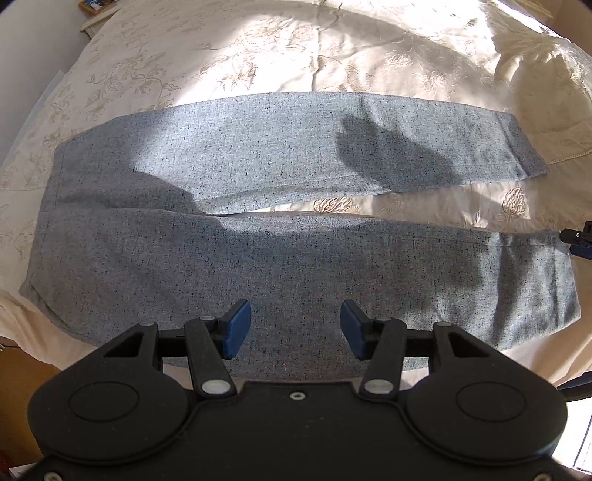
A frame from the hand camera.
Input: Give me the range from the camera to pixel [359, 137]. Answer in cm.
Output: 35.8
Input: Which sits closer to the camera, pixel [105, 100] or pixel [174, 349], in this frame?
Output: pixel [174, 349]
Input: Which is nearest the camera out of pixel [535, 246] and pixel [126, 125]?
Output: pixel [535, 246]
Input: Depth estimate for the cream embroidered bedspread at [296, 48], please. Answer in cm.
Output: 42.4
Input: Depth-wise, pixel [261, 156] or pixel [285, 464]: which comes first?
Output: pixel [285, 464]
